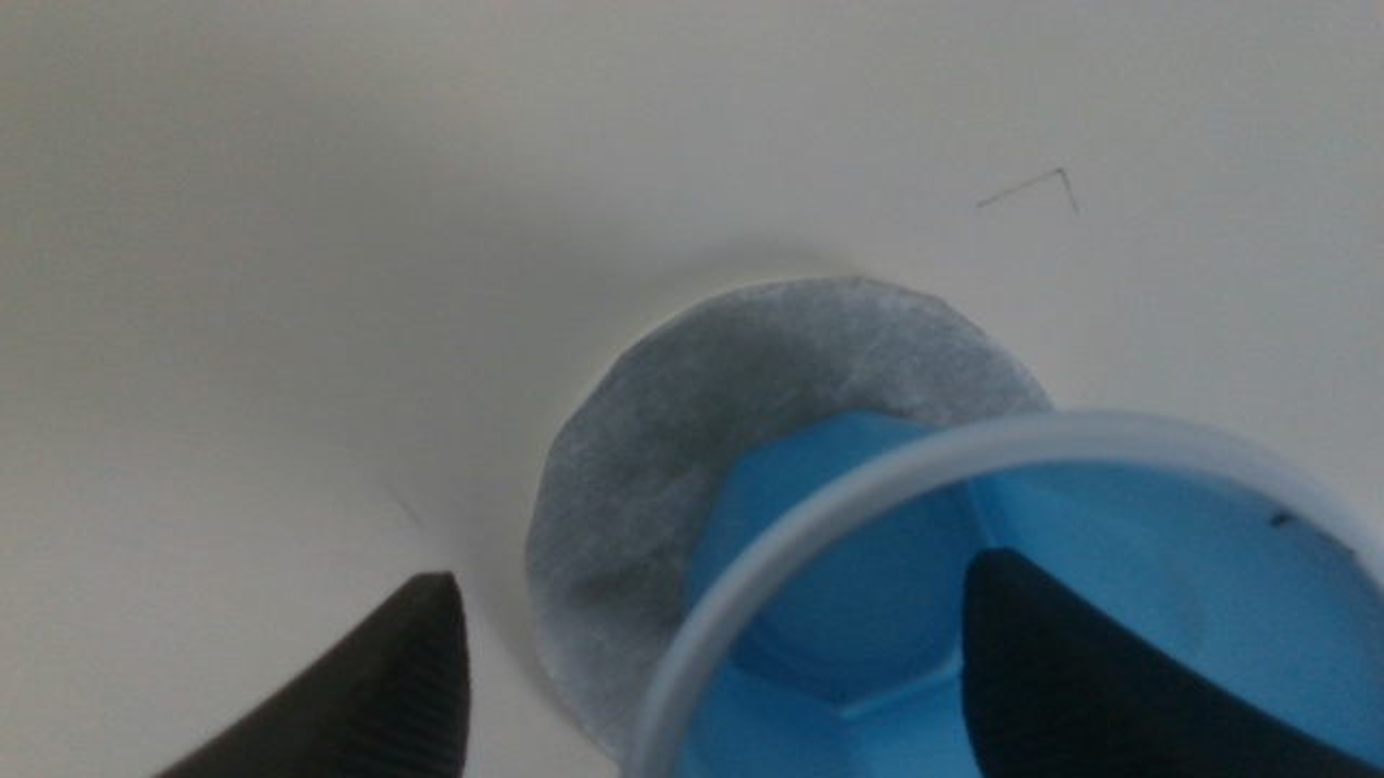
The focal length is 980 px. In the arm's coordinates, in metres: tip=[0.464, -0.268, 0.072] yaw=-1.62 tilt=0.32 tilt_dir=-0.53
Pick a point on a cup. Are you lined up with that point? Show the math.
Cup: pixel (868, 567)
Spot straight below the gripper: (689, 576)
Gap right in the picture ≈ 0.029 m
Gap up in the picture ≈ -0.002 m
Picture right, in the arm's axes = (cos(yaw), sin(yaw)) = (cos(-1.62), sin(-1.62)) = (-0.049, -0.999)
Picture up, in the arm's axes = (-sin(yaw), cos(yaw)) = (0.999, -0.049)
Move = gap right * picture right + gap up * picture up = 0.029 * (-0.049, -0.999) + (-0.002) * (0.999, -0.049) = (-0.003, -0.029) m
Target = tip + move = (0.464, -0.268) + (-0.003, -0.029) = (0.461, -0.297) m
Distance to move = sqrt((-0.003)^2 + (-0.029)^2) = 0.029 m
Lined up (within 0.02 m)? 0.029 >= 0.02, so no
